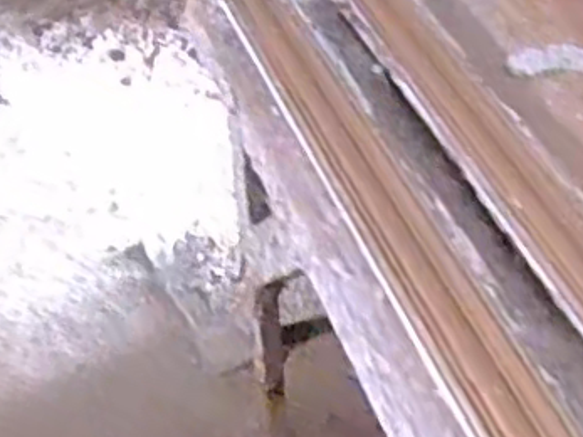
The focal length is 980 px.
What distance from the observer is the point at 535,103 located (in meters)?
1.23

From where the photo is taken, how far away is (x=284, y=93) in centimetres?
119.5

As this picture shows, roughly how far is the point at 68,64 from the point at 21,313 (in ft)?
2.93

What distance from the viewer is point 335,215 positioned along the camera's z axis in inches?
41.86

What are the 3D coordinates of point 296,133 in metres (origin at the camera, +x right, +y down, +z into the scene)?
(0.006, -0.099, 1.138)

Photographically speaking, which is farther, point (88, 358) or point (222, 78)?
point (88, 358)

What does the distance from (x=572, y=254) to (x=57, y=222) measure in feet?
5.01

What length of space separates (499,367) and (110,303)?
4.340 ft

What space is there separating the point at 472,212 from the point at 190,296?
3.647 feet

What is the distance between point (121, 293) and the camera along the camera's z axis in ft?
6.88

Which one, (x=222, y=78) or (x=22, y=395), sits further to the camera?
(x=22, y=395)

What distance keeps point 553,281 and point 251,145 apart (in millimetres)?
436

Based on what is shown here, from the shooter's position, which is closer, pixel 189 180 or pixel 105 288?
pixel 105 288

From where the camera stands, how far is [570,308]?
0.95 meters

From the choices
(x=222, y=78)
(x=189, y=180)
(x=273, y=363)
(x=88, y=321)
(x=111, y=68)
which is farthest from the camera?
(x=111, y=68)

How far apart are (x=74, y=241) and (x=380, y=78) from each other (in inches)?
47.01

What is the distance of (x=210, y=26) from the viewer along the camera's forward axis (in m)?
1.35

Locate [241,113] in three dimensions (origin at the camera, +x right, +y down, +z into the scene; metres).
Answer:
(-0.065, -0.136, 1.266)

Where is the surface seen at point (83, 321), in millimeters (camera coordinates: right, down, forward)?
(-426, 211, 2016)

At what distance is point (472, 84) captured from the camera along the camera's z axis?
1187 millimetres

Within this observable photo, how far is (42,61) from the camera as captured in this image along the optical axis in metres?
2.71

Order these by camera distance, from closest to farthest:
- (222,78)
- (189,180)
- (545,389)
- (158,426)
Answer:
(545,389) < (222,78) < (158,426) < (189,180)

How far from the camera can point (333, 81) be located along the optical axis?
1214 mm
